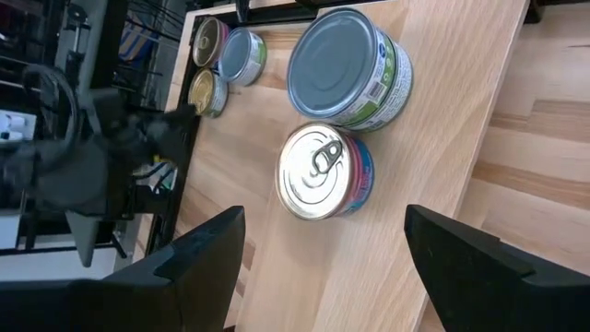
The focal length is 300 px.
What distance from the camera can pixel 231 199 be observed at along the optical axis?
48.9cm

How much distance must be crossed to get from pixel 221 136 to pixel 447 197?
1.327 ft

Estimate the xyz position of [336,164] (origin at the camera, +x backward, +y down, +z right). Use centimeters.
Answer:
(-24.0, -0.2, 2.9)

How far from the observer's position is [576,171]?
0.207 m

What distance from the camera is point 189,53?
62.2cm

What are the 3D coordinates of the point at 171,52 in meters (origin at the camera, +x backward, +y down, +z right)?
(-2.790, -1.075, -1.209)

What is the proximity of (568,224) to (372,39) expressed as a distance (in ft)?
0.617

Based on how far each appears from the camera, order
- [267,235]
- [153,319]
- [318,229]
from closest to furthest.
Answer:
1. [153,319]
2. [318,229]
3. [267,235]

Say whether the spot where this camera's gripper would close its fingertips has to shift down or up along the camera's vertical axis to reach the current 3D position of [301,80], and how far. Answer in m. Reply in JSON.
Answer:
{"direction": "up", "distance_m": 0.088}

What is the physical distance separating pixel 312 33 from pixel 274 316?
0.292 metres

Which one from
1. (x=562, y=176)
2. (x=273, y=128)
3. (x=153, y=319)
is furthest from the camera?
(x=273, y=128)

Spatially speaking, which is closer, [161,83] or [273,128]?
[273,128]

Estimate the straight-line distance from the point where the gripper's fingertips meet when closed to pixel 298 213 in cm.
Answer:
14.8

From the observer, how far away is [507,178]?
23.4cm

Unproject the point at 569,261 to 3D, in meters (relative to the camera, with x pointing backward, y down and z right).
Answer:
(-0.205, 0.065, 0.186)

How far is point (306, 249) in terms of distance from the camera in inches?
12.16

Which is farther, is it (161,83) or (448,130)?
(161,83)

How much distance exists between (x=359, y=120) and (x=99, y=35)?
752mm

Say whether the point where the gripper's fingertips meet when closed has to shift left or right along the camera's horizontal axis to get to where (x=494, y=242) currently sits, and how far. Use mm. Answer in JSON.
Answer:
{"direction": "right", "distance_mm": 39}

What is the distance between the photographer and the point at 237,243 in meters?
0.095

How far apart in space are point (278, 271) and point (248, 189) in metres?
0.162

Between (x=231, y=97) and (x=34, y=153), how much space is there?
0.292 meters

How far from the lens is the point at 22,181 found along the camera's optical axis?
277 mm

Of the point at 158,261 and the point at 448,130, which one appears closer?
the point at 158,261

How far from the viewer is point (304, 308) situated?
0.304 meters

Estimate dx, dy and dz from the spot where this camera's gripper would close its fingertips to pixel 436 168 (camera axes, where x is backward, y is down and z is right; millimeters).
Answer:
(-118, -17, 93)

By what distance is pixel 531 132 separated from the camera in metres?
0.226
